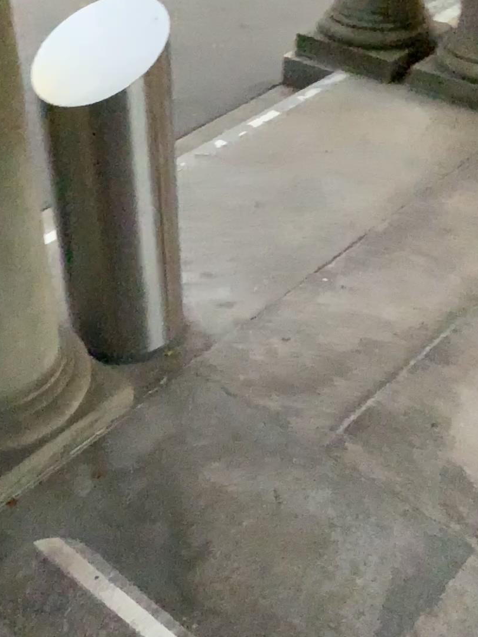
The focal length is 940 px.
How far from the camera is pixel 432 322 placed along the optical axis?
3.12 meters

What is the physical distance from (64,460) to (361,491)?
82 centimetres

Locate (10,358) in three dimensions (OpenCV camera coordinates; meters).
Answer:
(-0.59, 0.10, 2.42)

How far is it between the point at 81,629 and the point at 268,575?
20.1 inches

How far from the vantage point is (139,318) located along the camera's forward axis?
9.28 ft

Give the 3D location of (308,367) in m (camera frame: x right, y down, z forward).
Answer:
(0.21, 0.15, 2.94)

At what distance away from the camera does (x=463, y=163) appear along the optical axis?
13.0ft

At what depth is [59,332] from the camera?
257 cm

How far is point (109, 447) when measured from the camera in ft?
8.76

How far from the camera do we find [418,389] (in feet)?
9.42

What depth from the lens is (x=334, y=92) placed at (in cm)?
450

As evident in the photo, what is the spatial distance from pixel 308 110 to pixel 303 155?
43cm

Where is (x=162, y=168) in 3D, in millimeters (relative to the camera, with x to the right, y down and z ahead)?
(-218, -425, 2633)

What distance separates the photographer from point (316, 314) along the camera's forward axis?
3.15m

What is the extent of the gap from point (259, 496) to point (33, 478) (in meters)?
0.61

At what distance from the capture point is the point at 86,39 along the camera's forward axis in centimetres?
249
